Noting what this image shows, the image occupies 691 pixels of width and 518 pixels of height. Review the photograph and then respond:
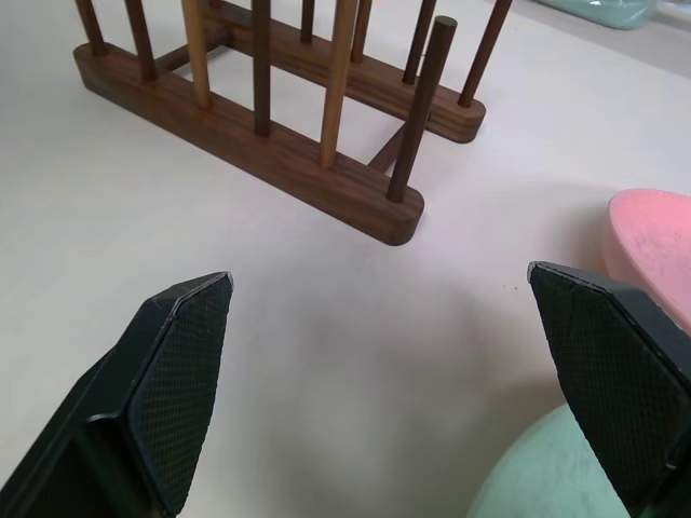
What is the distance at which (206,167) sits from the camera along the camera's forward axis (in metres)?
0.214

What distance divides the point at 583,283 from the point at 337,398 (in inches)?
3.68

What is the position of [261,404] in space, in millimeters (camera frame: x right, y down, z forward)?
(-26, 49, 143)

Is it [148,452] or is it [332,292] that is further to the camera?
[332,292]

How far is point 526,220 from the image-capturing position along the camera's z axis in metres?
0.218

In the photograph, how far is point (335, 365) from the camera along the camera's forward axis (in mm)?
157

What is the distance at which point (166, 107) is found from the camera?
217 mm

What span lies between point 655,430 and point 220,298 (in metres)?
0.081

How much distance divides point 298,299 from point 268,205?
0.055 metres

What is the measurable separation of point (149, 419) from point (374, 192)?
0.151m

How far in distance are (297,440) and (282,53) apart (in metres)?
0.246

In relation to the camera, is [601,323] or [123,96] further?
[123,96]

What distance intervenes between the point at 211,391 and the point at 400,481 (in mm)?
78

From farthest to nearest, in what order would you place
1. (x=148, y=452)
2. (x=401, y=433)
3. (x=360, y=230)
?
(x=360, y=230) → (x=401, y=433) → (x=148, y=452)

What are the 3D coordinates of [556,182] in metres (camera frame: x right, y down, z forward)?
(0.123, -0.043, 0.242)

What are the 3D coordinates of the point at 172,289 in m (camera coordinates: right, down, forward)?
(-0.032, 0.006, 0.082)

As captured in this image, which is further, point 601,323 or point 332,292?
point 332,292

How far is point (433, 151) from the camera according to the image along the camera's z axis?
9.88 inches

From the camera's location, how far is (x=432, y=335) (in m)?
0.170

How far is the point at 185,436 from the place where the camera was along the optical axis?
7.3 centimetres

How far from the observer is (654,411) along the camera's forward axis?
0.062 metres

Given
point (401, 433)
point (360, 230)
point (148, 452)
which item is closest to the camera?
point (148, 452)

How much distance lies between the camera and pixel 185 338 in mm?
74
